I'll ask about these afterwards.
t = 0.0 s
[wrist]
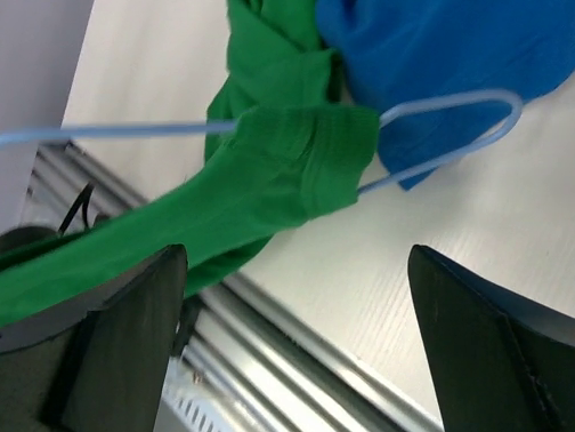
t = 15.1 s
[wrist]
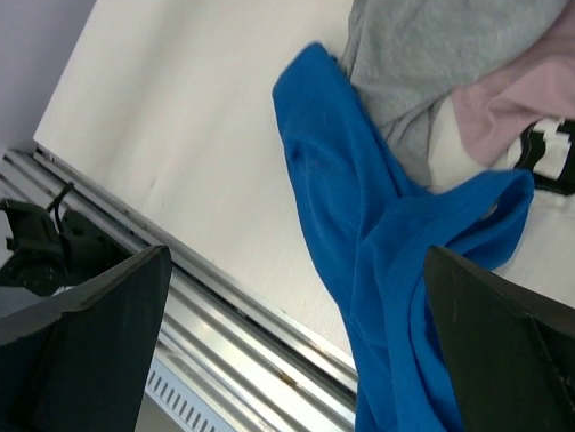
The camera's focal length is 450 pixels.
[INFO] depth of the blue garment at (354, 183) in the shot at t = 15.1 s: 37.6 cm
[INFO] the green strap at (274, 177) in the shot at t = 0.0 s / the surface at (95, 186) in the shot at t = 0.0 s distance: 45.0 cm
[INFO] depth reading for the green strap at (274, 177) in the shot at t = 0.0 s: 17.4 cm
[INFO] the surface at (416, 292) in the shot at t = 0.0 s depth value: 14.2 cm
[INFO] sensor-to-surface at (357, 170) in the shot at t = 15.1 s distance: 37.2 cm
